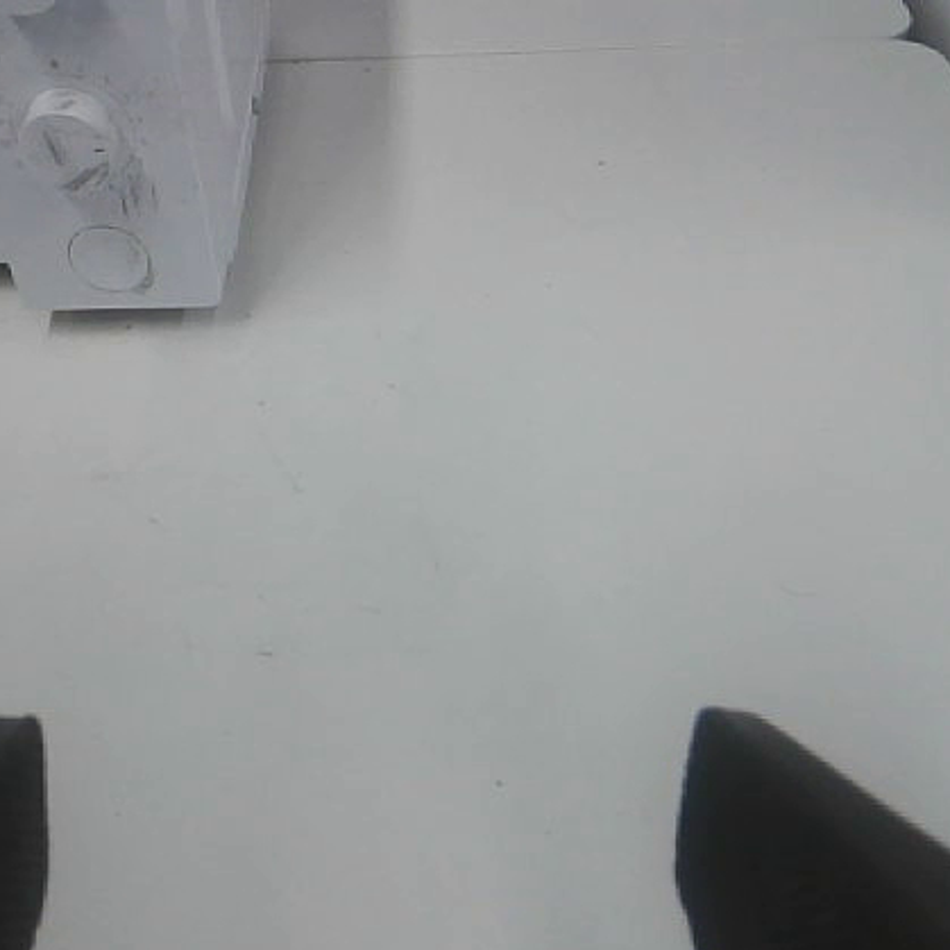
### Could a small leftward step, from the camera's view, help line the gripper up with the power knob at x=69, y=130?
yes

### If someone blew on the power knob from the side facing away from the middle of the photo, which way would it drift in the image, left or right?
right

